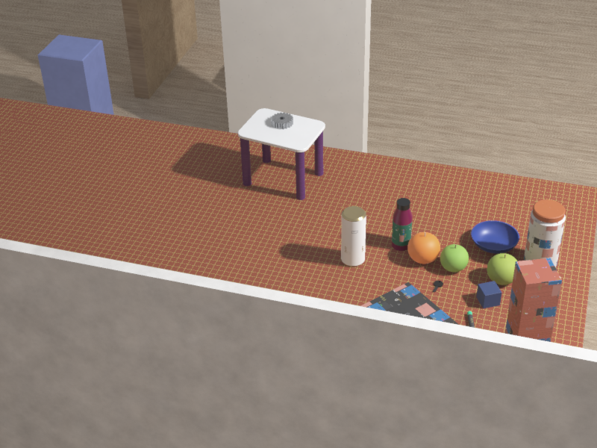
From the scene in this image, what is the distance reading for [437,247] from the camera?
7.203 ft

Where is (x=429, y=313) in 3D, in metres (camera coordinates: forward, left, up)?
(2.077, -0.272, -0.186)

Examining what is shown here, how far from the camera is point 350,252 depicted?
2196 millimetres

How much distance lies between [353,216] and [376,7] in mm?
2883

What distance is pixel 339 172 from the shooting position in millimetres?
2509

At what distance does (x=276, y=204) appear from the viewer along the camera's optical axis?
2411mm

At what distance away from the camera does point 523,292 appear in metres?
1.879

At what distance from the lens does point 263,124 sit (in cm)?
241.9

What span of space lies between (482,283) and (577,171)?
69.42 inches

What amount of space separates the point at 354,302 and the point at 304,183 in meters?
0.388

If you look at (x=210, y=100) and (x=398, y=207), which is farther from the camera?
(x=210, y=100)

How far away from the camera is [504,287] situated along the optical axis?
2.161m

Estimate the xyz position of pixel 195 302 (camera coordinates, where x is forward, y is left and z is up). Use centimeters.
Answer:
(140.8, 14.4, -11.0)

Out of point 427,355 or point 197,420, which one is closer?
point 427,355

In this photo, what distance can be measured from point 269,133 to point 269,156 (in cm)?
15.9

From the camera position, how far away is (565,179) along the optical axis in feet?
12.085

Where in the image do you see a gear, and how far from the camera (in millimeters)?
(282, 120), 2402 millimeters

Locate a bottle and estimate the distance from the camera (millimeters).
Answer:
(401, 225), 2217 millimeters

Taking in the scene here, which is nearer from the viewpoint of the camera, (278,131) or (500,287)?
(500,287)
